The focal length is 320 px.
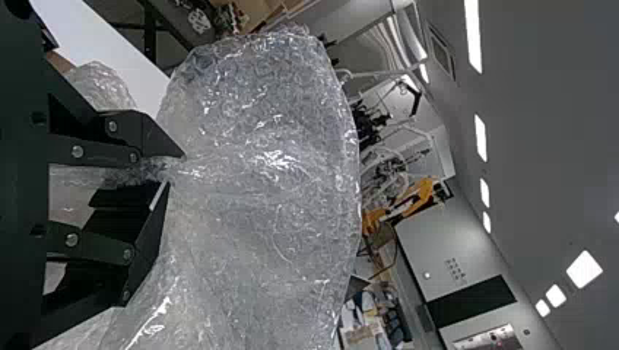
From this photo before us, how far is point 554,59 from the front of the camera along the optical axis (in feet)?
8.522

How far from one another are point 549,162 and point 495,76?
3.868 feet

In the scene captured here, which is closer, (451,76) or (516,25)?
(516,25)

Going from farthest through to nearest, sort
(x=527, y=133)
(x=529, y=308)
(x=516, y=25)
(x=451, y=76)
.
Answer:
(x=529, y=308) → (x=451, y=76) → (x=527, y=133) → (x=516, y=25)

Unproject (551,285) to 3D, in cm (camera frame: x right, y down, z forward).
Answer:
(442.7, 209.3, 587.9)

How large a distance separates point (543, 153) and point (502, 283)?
680.1 centimetres

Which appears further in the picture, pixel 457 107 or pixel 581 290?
pixel 457 107

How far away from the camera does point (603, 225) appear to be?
3153mm

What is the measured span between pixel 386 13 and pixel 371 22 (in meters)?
0.226

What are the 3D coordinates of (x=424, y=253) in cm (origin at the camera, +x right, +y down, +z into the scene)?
(351.9, 255.8, 1015.6)

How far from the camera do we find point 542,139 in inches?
136.19

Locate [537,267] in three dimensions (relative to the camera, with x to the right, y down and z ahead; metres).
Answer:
(4.376, 1.847, 6.154)

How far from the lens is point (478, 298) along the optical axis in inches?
355.73

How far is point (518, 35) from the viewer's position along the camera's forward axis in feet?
9.500

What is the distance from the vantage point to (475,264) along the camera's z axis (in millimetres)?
9371

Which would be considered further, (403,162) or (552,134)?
(403,162)

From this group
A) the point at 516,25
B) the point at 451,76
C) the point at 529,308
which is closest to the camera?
the point at 516,25

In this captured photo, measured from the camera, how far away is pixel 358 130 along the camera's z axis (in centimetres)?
317.7

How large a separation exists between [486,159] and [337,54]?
343.7 cm

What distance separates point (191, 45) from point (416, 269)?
1023.4 cm

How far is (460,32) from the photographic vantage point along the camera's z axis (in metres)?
4.079

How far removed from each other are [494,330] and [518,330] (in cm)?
58.7

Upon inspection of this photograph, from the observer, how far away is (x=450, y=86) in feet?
18.400
